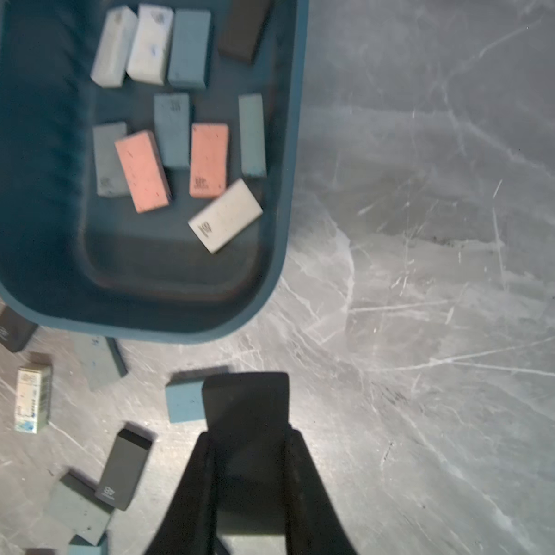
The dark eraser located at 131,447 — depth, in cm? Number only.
21.6
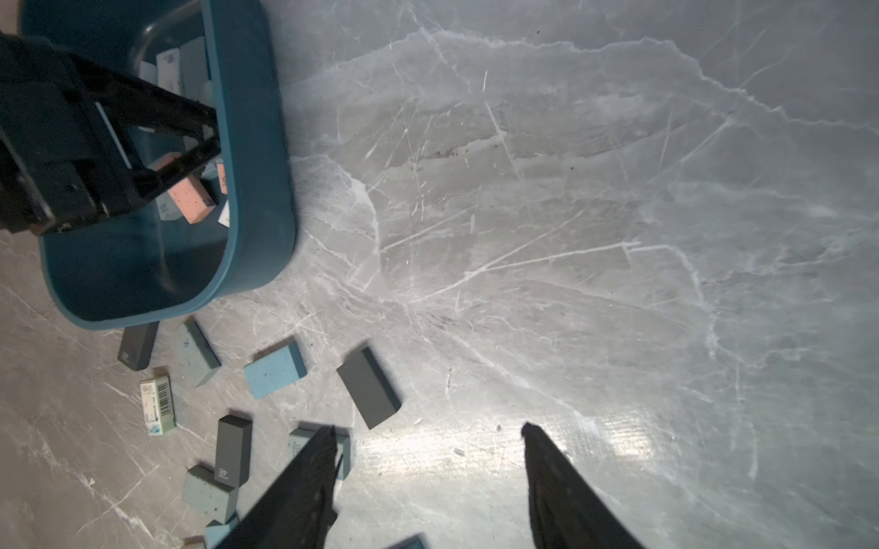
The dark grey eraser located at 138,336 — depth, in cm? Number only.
26.1
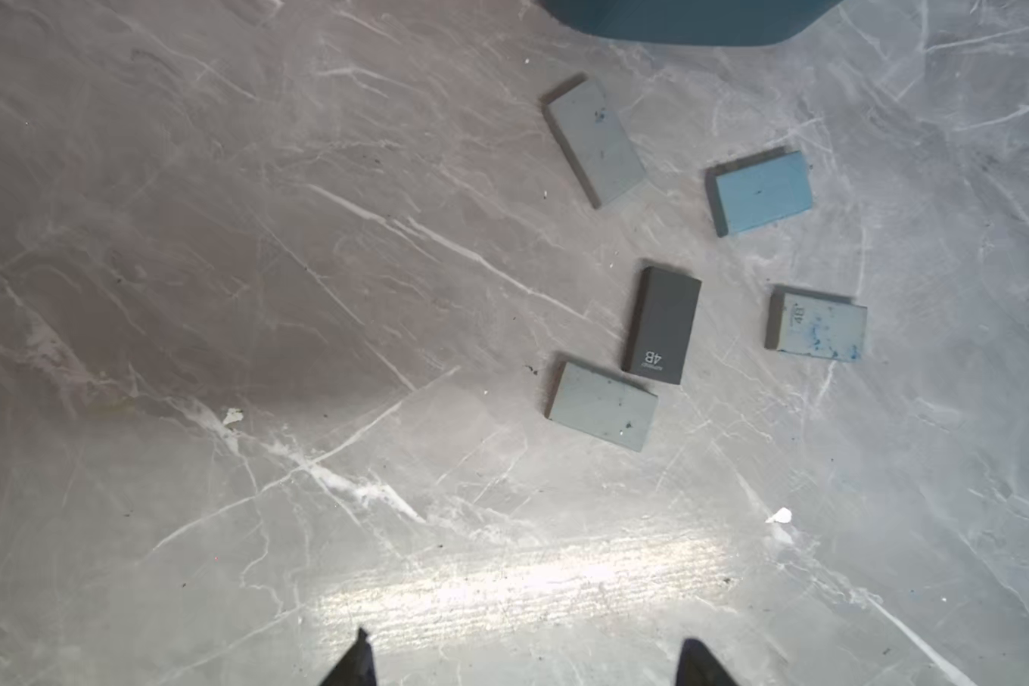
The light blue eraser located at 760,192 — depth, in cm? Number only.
22.7
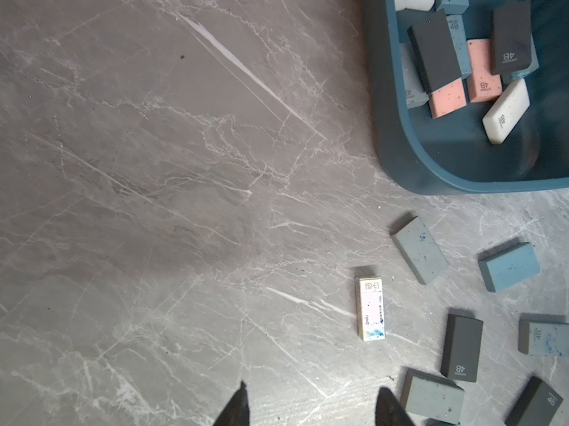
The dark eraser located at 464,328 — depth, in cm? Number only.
22.1
